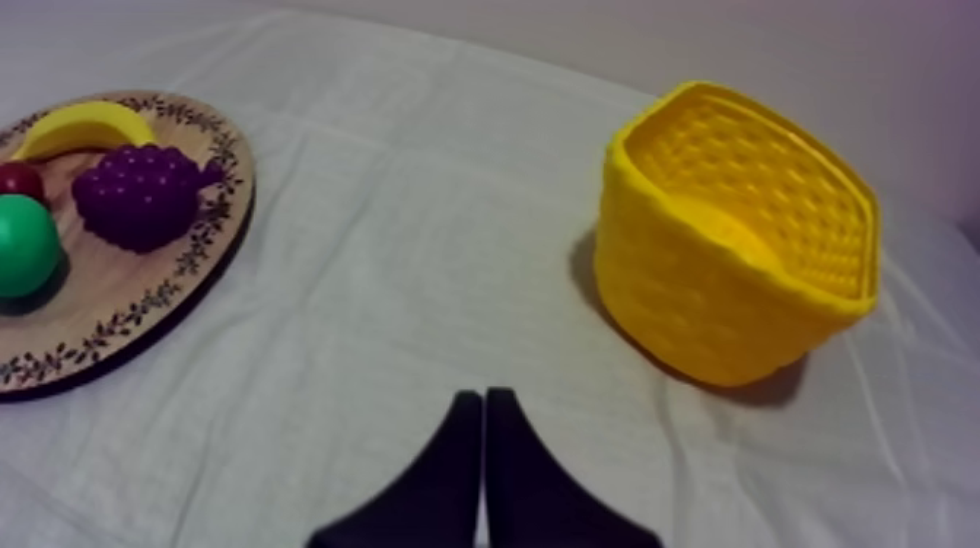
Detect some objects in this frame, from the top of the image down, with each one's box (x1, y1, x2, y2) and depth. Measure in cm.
1. yellow basket: [595, 82, 879, 386], 43.5 cm
2. round wooden plate: [0, 92, 254, 396], 26.4 cm
3. yellow toy banana: [12, 101, 156, 160], 33.1 cm
4. purple toy grapes: [71, 144, 223, 254], 27.3 cm

